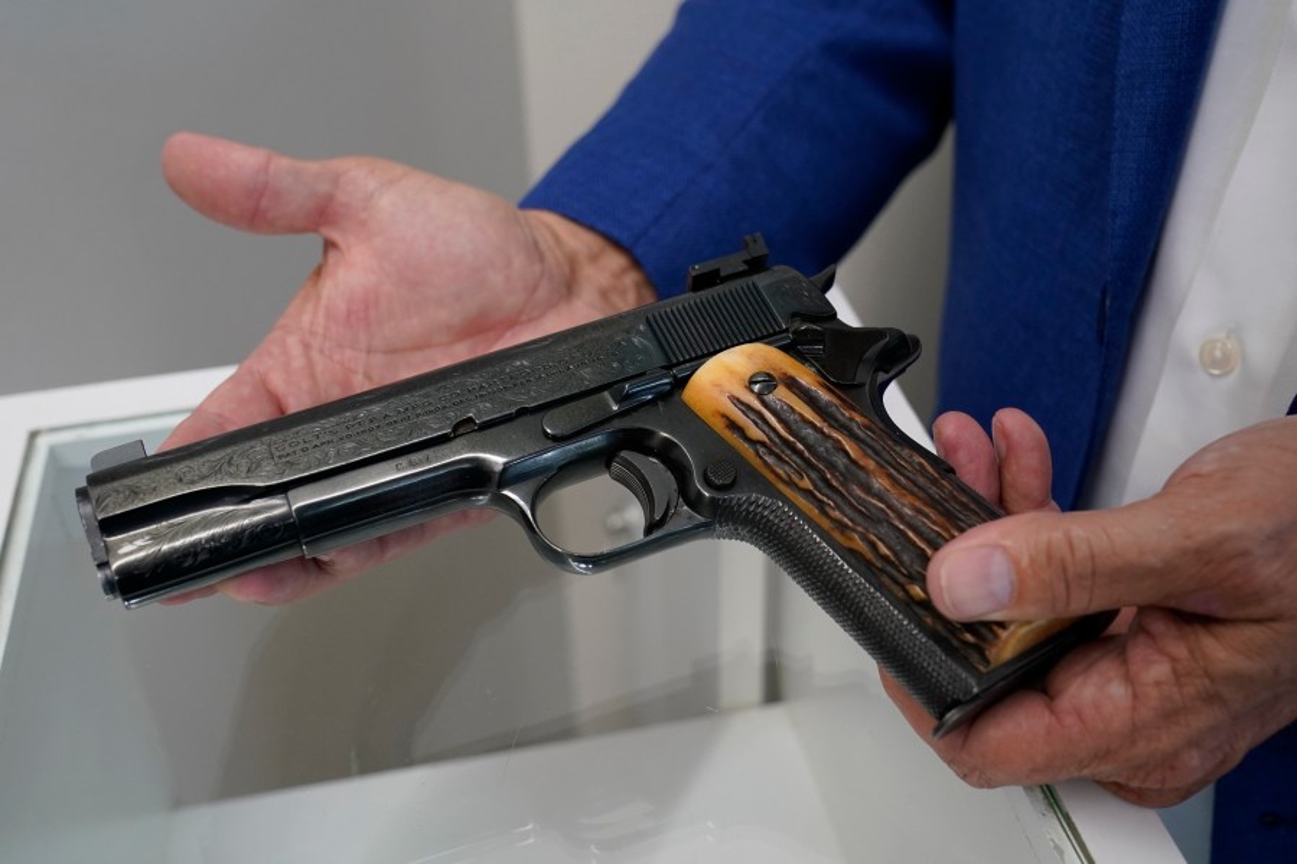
Input: How far from the camera would you say the pistol grip @ 863,527 is? Reply in plain English.
Output: Maybe 34.6 centimetres.
Input: Determine whether the pistol @ 625,416 is located at a distance greater than 58 centimetres from the camera. Write 1 for yes and 0 for no.
Output: 0
Input: Please tell me the depth of the point at 38,413 as seen from the camera. Reply in plain English.
Output: Looks like 46.1 centimetres.
Input: nearer the camera? the point at 987,576 or the point at 277,538
Reply in plain English.
Output: The point at 987,576 is closer to the camera.
Input: If I'm looking through this camera, how far away is the point at 207,459? Reply in plain English.
Output: 36.3 centimetres from the camera.
